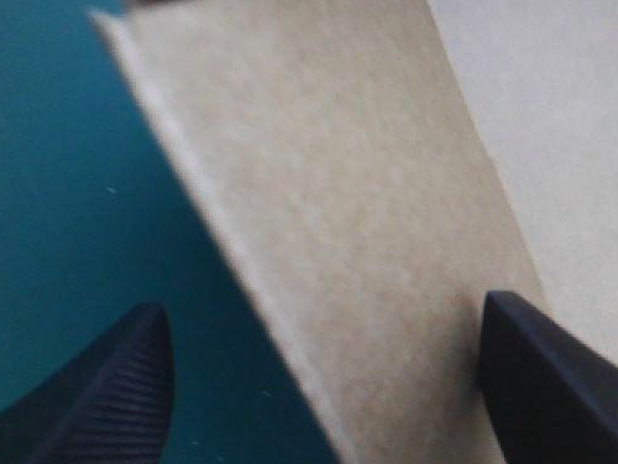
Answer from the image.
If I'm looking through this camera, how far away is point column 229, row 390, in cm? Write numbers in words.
twenty centimetres
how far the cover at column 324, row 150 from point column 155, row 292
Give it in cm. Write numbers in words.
twelve centimetres
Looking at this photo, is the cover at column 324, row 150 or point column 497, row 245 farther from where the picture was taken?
point column 497, row 245
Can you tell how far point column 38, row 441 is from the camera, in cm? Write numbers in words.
eight centimetres
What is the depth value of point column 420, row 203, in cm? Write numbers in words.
twelve centimetres
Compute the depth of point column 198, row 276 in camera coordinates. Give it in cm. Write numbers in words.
nineteen centimetres
